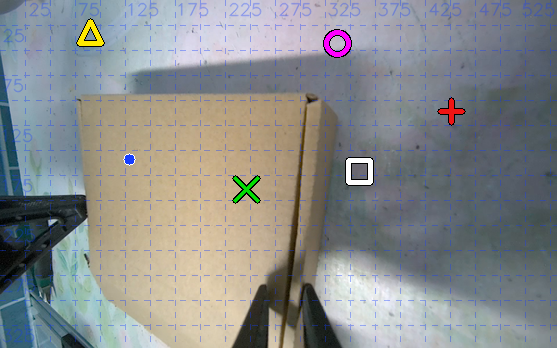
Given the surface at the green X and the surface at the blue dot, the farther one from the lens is the surface at the blue dot.
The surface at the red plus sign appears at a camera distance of 9cm.
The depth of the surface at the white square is 11cm.
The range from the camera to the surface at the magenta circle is 11cm.
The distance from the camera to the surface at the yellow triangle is 22cm.
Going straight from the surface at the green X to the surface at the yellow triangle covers 28cm.
